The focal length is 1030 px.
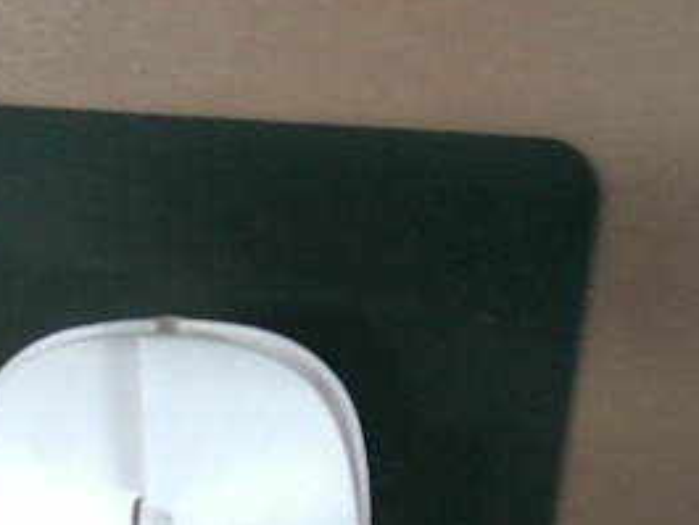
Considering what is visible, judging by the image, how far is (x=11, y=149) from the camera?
179 mm

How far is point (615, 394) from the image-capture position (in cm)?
19.4

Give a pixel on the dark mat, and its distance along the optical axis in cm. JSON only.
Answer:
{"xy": [164, 244], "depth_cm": 18.4}

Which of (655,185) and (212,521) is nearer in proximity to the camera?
(212,521)

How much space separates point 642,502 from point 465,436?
0.036 metres

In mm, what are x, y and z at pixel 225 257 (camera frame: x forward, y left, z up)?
(185, 23, 1)

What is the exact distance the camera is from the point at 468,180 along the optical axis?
0.187 m

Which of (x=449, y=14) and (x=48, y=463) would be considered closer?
(x=48, y=463)

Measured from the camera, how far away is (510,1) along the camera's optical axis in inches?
7.24

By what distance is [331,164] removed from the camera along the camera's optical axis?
0.184 meters

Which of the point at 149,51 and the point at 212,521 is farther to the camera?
the point at 149,51

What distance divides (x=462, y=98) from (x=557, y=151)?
0.019 metres

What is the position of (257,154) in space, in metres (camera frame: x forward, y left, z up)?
(0.183, 0.017, 0.019)

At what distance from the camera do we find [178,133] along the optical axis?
0.182 metres

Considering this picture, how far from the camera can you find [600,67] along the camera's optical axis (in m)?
0.187

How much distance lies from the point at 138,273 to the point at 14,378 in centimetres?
6.1

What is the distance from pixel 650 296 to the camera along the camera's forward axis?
192 millimetres

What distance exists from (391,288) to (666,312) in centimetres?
5.0
